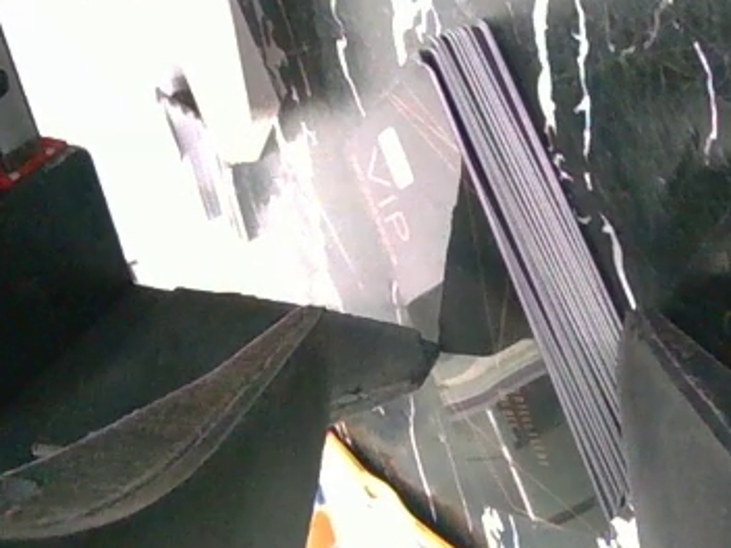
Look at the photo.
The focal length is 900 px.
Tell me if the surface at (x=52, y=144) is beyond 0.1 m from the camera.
yep
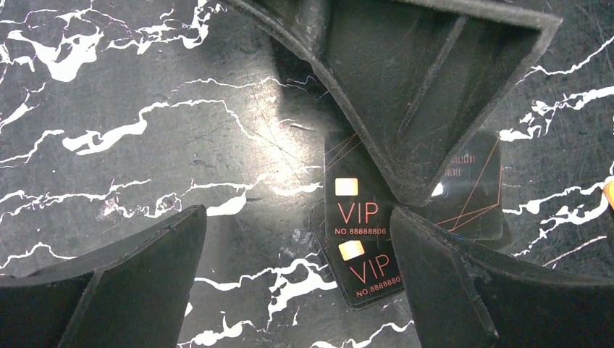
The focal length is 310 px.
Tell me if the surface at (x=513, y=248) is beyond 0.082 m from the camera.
yep
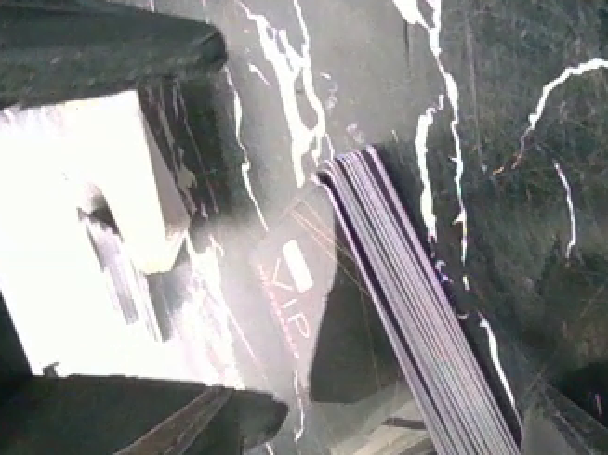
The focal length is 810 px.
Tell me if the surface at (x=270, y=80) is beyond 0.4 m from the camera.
nope
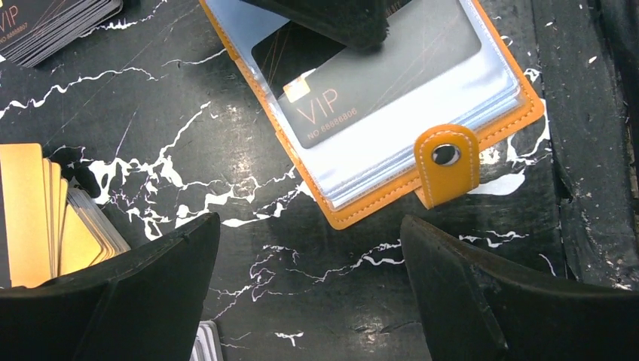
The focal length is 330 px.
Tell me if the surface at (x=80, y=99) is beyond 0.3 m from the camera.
nope
